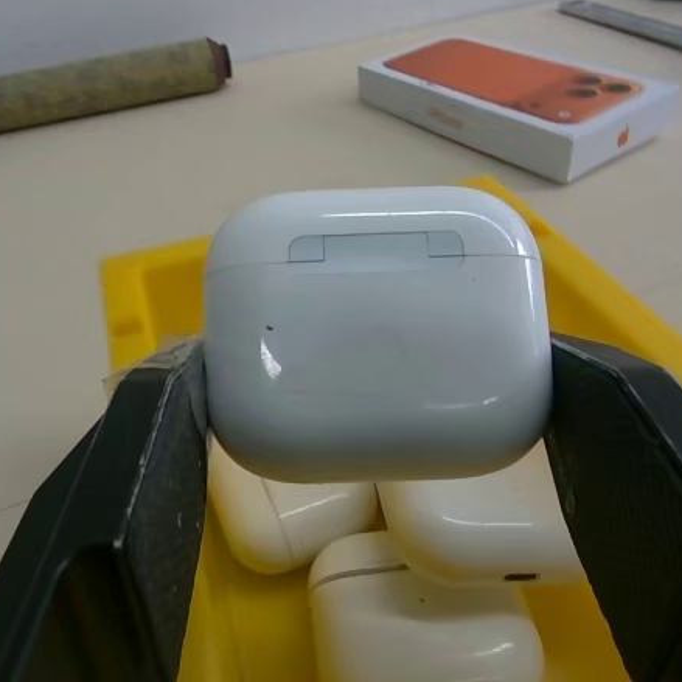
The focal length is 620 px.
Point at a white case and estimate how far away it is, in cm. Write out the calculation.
Location: (387, 626)
Endpoints: (311, 607), (524, 607)
Apparent size = 524 - 311 = 213 px
Physical size: about 5.3 cm
Distance = focal length * physical size / apparent size = 620 * 5.3 / 213 = 15.4 cm
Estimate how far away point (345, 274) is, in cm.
8.9
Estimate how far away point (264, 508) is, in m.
0.18
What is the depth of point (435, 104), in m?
0.42
